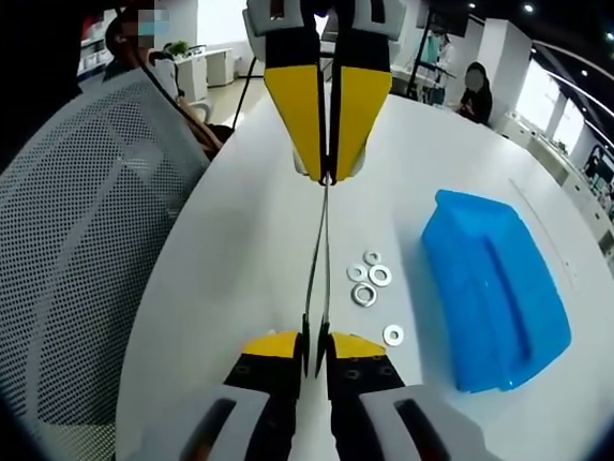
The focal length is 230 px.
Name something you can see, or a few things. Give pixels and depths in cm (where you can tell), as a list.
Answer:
- blue rectangular plastic container (444, 258): 15.9 cm
- thin metal tweezers (314, 264)

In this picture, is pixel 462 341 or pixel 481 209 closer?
pixel 462 341

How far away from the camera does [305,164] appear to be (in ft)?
0.27

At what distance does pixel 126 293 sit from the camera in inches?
6.61

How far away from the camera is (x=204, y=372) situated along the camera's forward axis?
0.367 ft

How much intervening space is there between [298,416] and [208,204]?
198mm

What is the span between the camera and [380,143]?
1.110ft

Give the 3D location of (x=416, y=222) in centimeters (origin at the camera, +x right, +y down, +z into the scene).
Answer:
(11.4, -0.8, 21.8)

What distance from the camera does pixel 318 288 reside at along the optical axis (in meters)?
0.16

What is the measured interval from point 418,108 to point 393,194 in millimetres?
521

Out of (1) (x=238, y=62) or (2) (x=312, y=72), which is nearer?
(2) (x=312, y=72)

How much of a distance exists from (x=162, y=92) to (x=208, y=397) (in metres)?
0.28

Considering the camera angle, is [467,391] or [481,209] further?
[481,209]

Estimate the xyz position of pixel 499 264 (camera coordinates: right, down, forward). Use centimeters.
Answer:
(21.1, 3.7, 18.0)

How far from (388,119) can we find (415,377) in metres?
0.48

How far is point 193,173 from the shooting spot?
0.806ft

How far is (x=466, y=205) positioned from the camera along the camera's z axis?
17.3 cm

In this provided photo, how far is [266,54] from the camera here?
0.07 m
